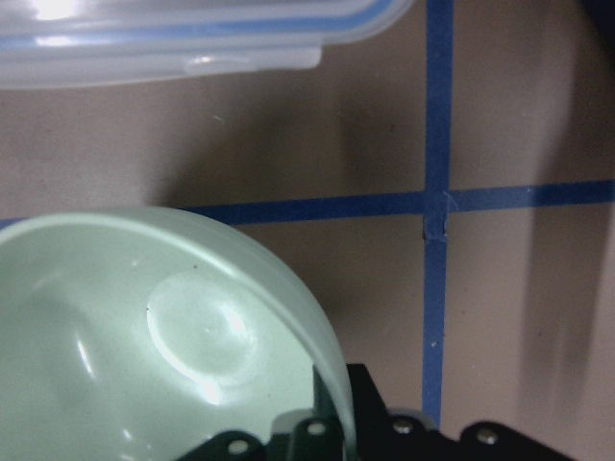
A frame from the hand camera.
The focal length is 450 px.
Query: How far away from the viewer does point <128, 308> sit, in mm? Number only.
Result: 179
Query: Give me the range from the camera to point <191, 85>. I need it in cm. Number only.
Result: 18.0
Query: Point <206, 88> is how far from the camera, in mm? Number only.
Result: 180
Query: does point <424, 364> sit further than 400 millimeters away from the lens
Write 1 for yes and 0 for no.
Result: 0
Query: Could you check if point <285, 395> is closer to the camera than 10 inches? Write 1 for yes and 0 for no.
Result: 1
